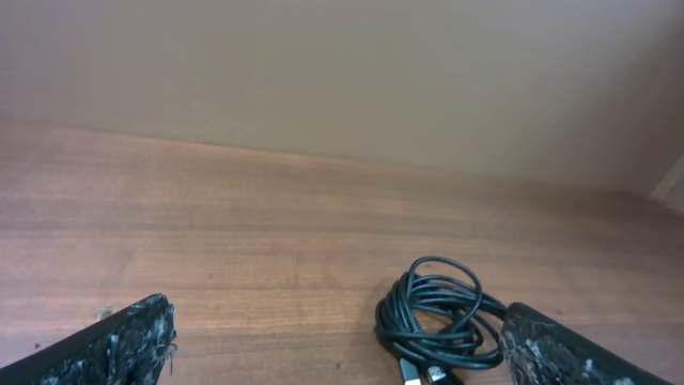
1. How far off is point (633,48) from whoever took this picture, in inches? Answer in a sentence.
In this image, the depth of point (633,48) is roughly 26.2 in.
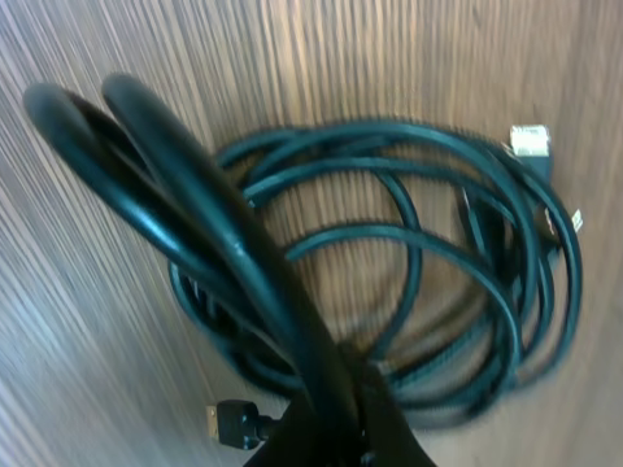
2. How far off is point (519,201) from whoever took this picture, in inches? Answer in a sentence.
In this image, the depth of point (519,201) is roughly 5.5 in.
